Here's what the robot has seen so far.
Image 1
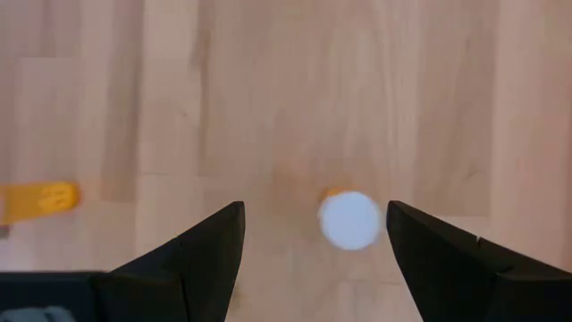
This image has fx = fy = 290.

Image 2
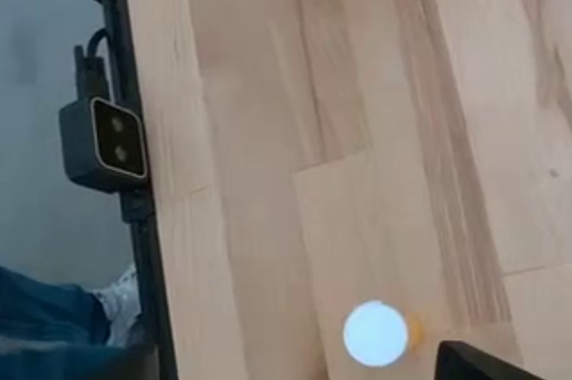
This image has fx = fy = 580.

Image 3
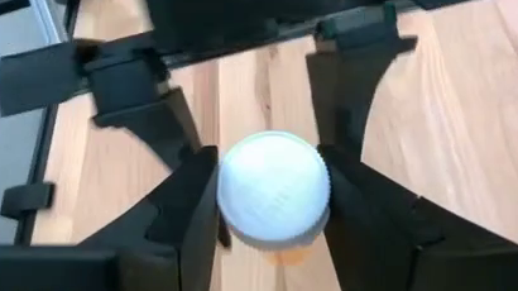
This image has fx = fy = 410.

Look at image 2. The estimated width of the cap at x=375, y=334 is 2.7 cm.
